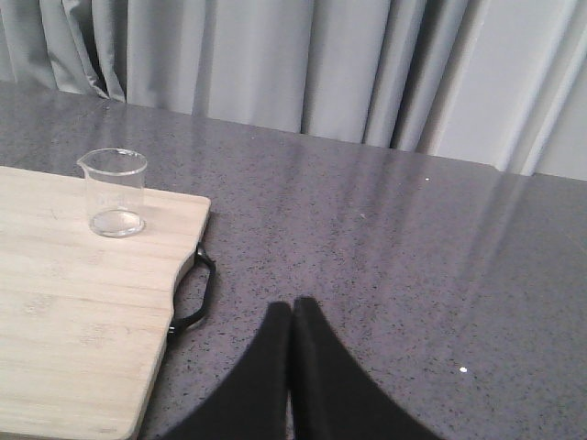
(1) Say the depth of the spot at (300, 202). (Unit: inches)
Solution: 21.4 in.
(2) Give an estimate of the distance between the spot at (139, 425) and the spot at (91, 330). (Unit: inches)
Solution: 2.8 in.
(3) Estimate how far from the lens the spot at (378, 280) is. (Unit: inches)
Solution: 16.8 in.
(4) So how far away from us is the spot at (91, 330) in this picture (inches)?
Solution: 11.2 in.
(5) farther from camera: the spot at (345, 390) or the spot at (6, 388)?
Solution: The spot at (6, 388).
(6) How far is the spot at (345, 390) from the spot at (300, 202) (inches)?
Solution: 18.6 in.
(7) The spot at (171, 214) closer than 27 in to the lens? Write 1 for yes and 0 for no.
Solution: 1
